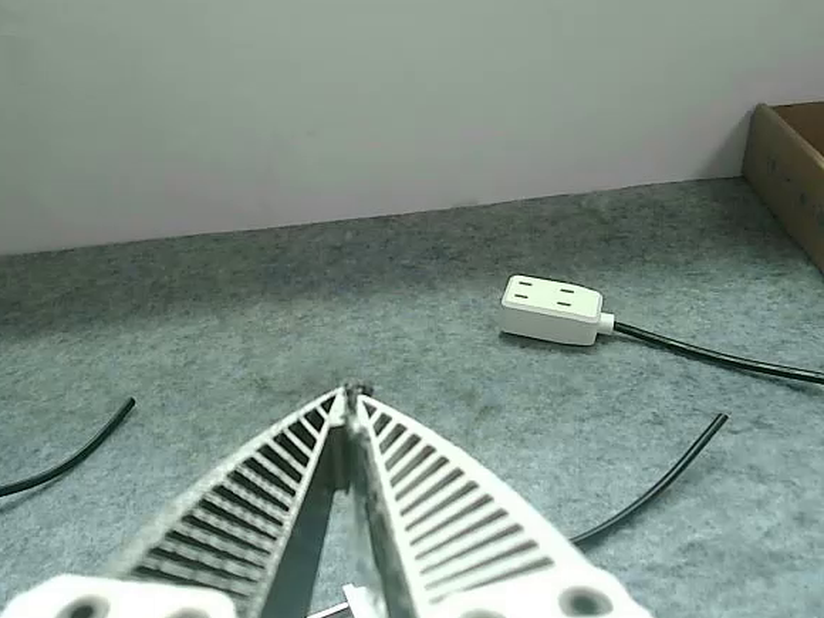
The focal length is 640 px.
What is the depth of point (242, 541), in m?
0.094
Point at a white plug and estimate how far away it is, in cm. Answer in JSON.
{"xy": [541, 309], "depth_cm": 32.5}
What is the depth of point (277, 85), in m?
0.420
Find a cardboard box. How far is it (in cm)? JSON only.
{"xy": [784, 152], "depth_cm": 38.5}
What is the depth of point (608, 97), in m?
0.422
